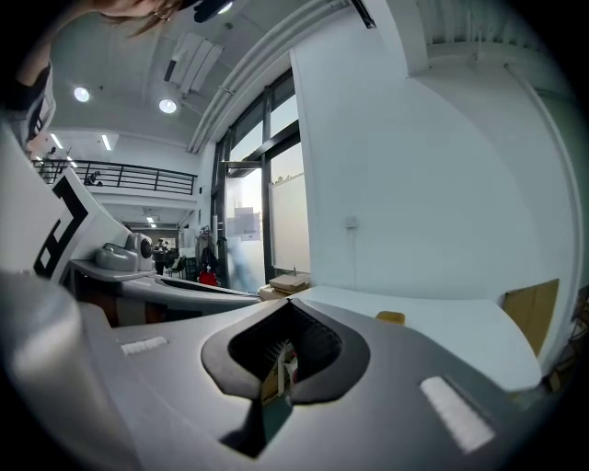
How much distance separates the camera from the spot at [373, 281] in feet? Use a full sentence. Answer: The spot at [373, 281] sits 2.8 feet from the camera.
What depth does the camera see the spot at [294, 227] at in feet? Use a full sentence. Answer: In this image, the depth of the spot at [294, 227] is roughly 5.7 feet.
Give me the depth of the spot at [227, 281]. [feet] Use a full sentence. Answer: Relative to the camera, the spot at [227, 281] sits at a depth of 9.6 feet.
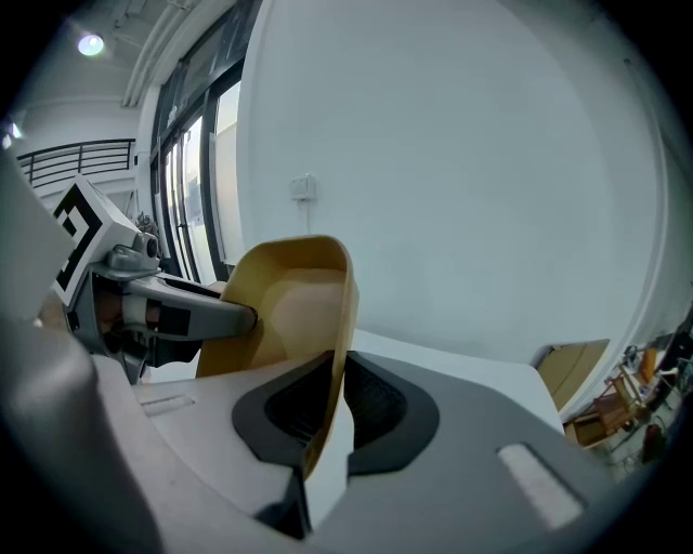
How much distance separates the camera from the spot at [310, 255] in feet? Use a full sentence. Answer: The spot at [310, 255] sits 0.5 feet from the camera.
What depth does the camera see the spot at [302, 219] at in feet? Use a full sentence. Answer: In this image, the depth of the spot at [302, 219] is roughly 1.9 feet.
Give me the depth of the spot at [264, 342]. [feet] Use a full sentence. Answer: Relative to the camera, the spot at [264, 342] sits at a depth of 0.5 feet.
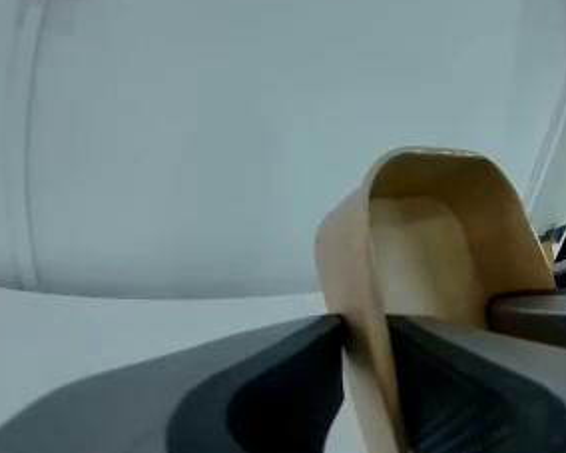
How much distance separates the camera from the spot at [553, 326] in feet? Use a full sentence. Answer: The spot at [553, 326] sits 0.3 feet from the camera.
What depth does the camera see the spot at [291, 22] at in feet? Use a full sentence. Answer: In this image, the depth of the spot at [291, 22] is roughly 1.4 feet.
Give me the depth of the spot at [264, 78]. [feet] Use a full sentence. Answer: Relative to the camera, the spot at [264, 78] sits at a depth of 1.5 feet.
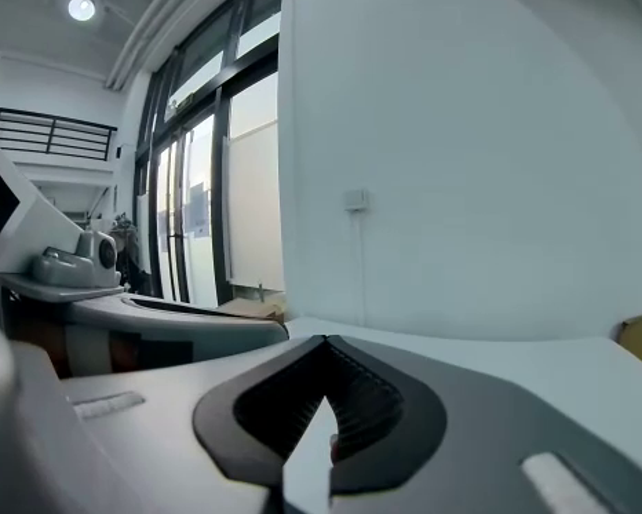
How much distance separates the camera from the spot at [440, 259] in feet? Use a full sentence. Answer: The spot at [440, 259] sits 2.1 feet from the camera.
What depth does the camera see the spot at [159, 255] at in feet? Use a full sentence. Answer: In this image, the depth of the spot at [159, 255] is roughly 7.9 feet.
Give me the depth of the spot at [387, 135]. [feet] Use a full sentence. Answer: Relative to the camera, the spot at [387, 135] sits at a depth of 2.2 feet.
